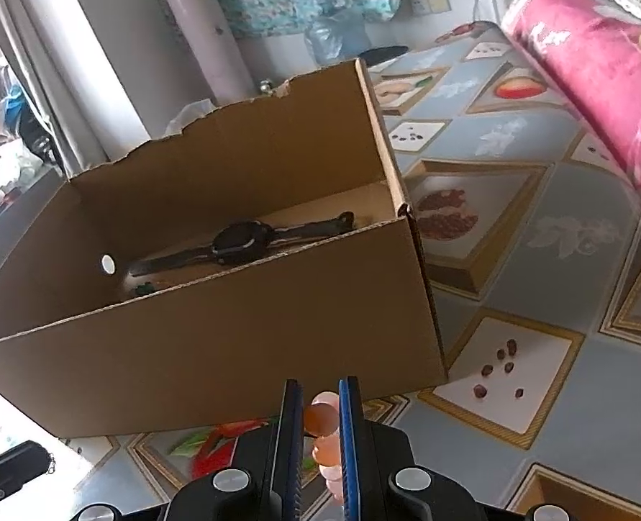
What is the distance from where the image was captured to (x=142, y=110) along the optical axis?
1634 millimetres

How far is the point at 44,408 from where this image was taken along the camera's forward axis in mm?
242

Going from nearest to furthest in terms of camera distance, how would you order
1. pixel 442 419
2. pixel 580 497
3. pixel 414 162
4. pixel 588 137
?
pixel 580 497
pixel 442 419
pixel 588 137
pixel 414 162

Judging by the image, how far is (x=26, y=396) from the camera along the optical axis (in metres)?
0.233

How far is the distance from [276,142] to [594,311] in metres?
0.262

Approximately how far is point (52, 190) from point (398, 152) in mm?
1397

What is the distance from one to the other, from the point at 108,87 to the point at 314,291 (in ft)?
5.773

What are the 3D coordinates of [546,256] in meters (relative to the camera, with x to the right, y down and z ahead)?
(0.132, -0.004, 0.236)

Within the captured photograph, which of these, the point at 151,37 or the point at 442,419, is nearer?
the point at 442,419

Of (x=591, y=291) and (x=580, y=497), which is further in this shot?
(x=591, y=291)

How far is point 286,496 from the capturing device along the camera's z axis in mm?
74

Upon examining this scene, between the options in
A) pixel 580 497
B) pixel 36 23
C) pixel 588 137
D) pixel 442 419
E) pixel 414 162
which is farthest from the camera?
pixel 36 23

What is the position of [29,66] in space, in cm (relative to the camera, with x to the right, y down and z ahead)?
(-115.5, -79.2, 136.9)

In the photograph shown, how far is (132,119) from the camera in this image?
5.326ft

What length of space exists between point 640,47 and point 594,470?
1.448ft

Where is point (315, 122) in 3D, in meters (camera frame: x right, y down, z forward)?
(-0.004, -0.108, 0.337)

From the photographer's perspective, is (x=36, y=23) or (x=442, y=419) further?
(x=36, y=23)

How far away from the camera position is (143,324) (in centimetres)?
17.6

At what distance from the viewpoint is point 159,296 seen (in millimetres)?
164

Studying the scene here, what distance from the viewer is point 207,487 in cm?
7.1

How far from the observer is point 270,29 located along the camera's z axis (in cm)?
180.8

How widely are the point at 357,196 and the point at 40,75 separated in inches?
67.43

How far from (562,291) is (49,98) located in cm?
189.2
